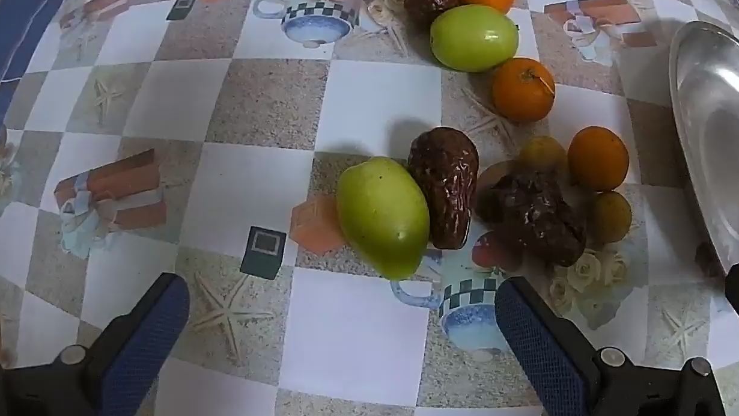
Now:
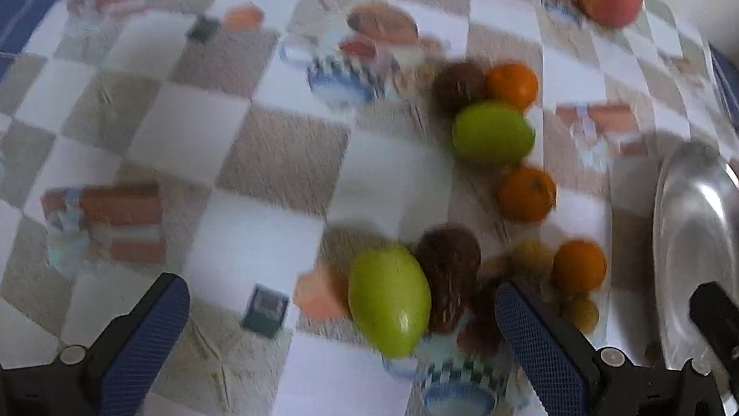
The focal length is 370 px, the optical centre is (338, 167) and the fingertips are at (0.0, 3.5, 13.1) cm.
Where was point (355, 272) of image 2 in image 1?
[341, 190]
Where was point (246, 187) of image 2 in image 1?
[234, 136]
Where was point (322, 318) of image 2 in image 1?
[322, 250]
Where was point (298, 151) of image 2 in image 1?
[280, 92]
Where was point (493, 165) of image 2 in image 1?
[483, 70]
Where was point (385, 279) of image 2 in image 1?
[371, 192]
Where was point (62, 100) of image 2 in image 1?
[64, 102]
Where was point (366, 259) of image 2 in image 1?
[349, 175]
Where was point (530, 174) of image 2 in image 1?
[519, 63]
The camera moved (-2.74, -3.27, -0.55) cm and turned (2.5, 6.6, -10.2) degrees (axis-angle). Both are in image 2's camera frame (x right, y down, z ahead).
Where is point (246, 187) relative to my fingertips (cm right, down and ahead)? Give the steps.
Match in image 1: (234, 136)
Lens distortion: small
With the camera's turn undone = (234, 136) rotated by (-2.5, -6.6, 10.2) degrees = (193, 129)
Shift in y = 129 − 187 = -58 px
Pixels from centre = 129 − 167 = -38 px
Depth = (focal length × move down − pixels from centre × move ahead) / shift = (370 × (-3.27) − (-38) × (-0.55)) / (-58) = (-1209.9 − 20.9) / (-58) = -1230.8 / (-58) = 21.2 cm
Right of the camera = (x − centre x) × depth / focal length = (246 − 338) × 21.2 / 370 = -5.3 cm
Down from the camera = (y − centre y) × depth / focal length = (187 − 167) × 21.2 / 370 = 1.1 cm
From the fingertips = (right, down, depth) − fingertips = (-5.3, 1.1, 21.2) − (0.0, 3.5, 13.1) = (-5.3, -2.4, 8.1) cm
Would the fingertips close on that exact spot? no
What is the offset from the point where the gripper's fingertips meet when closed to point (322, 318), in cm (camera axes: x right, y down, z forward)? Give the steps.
Match in image 1: (322, 250)
Lens distortion: small
With the camera's turn undone = (322, 250) rotated by (-2.5, -6.6, 10.2) degrees = (262, 260)
Shift in x = 262 − 322 = -60 px
Pixels from centre = 262 − 338 = -76 px
Depth = (focal length × move right − pixels from centre × move ahead) / shift = (370 × (-2.74) − (-76) × (-0.55)) / (-60) = (-1013.8 − 41.8) / (-60) = -1055.6 / (-60) = 17.6 cm
Right of the camera ≈ -0.8 cm
Down from the camera ≈ 7.5 cm
From the fingertips = (right, down, depth) − fingertips = (-0.8, 7.5, 17.6) − (0.0, 3.5, 13.1) = (-0.8, 4.0, 4.5) cm
Would the fingertips close on that exact spot? no
